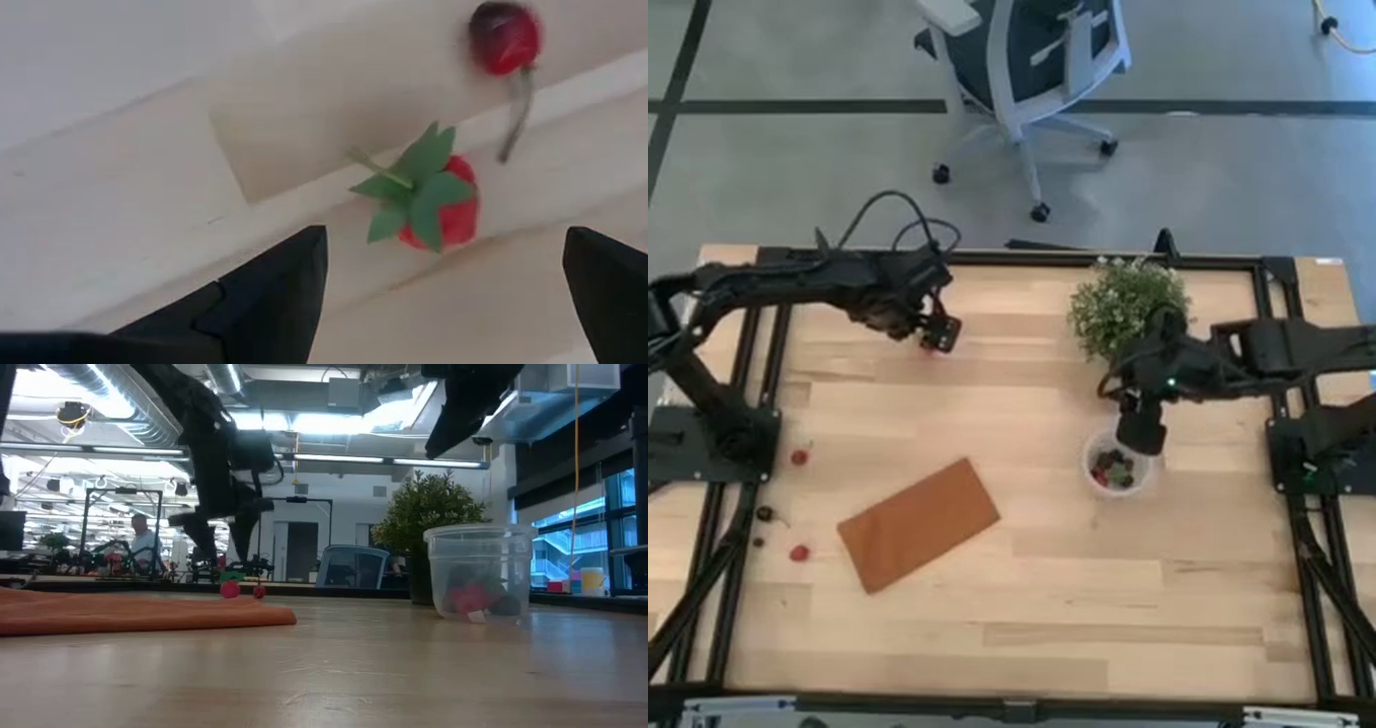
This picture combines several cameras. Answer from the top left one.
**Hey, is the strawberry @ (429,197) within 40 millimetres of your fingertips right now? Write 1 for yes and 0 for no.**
1

